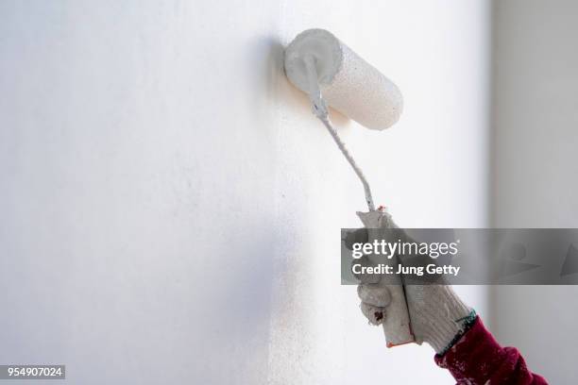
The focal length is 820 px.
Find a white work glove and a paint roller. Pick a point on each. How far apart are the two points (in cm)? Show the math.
White work glove: at (423, 309), depth ≈ 78.7 cm
Paint roller: at (361, 106), depth ≈ 84.2 cm
Offset in the image plane ≈ 20.8 cm
Depth offset = 84.2 − 78.7 = 5.5 cm
Distance = √(offset in the image plane² + depth offset²) = √(20.8² + 5.5²) = 21.5 cm
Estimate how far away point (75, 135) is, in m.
0.601
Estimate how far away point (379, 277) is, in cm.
79.3
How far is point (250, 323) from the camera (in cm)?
73.8
